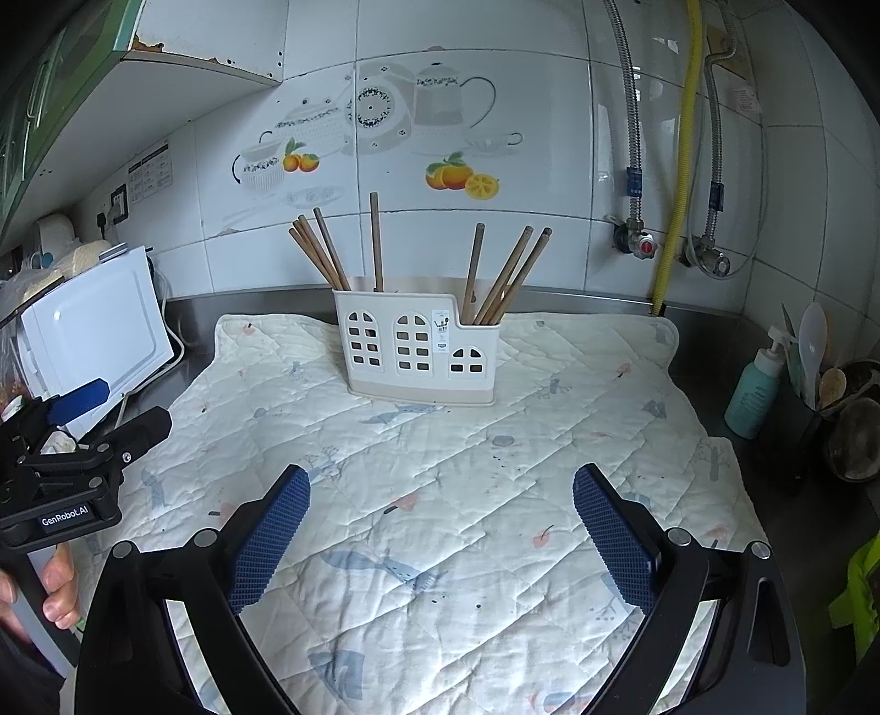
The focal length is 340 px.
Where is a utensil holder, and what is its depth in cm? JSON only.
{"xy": [407, 348], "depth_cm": 38.6}
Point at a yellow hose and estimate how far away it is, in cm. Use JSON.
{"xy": [686, 140], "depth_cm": 26.6}
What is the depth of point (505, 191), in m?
0.405
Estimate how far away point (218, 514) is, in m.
0.258
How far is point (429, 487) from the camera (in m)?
0.305
